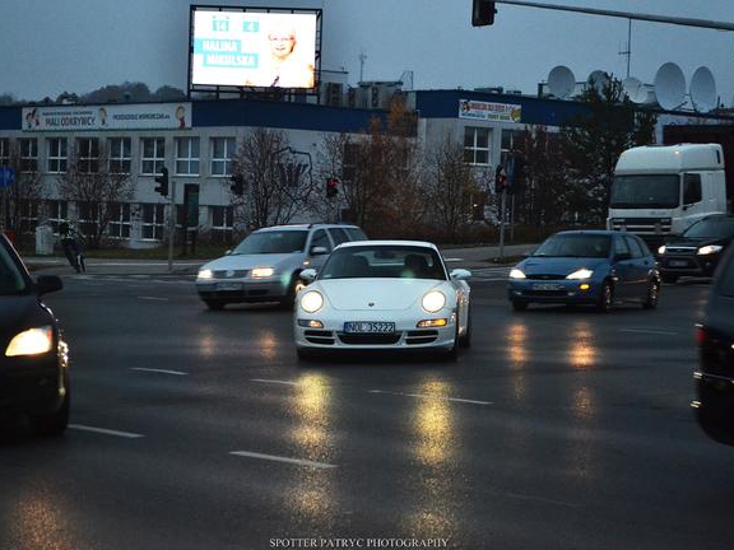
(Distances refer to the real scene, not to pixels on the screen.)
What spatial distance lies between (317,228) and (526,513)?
20.2 m

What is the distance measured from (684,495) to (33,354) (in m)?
4.34

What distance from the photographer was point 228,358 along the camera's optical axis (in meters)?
17.2

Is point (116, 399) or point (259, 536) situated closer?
point (259, 536)

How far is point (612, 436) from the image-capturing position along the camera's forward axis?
430 inches

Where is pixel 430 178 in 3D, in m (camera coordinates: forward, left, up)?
(70.45, -2.96, 4.52)

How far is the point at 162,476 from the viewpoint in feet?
29.1

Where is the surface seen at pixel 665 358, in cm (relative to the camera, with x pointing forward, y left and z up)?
(1777, -354, -99)

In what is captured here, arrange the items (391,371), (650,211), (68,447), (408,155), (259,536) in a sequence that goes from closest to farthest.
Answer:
1. (259,536)
2. (68,447)
3. (391,371)
4. (650,211)
5. (408,155)

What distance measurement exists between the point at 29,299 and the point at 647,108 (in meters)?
61.4

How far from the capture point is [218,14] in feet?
252

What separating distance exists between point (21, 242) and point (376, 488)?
55607 millimetres

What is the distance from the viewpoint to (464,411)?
12.3 m

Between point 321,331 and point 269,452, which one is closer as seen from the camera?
point 269,452

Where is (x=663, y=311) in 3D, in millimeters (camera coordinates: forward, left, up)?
(27278, -5382, -660)

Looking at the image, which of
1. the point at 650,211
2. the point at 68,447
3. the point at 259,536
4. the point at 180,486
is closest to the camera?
the point at 259,536

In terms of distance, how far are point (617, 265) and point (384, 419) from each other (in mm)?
15342

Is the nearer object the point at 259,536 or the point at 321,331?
the point at 259,536

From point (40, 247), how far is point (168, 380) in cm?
4418

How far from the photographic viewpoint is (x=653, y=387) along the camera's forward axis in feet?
47.5

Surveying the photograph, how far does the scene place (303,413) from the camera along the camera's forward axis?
39.8 feet

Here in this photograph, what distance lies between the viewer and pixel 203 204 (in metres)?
78.9

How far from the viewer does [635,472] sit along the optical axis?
9212 millimetres
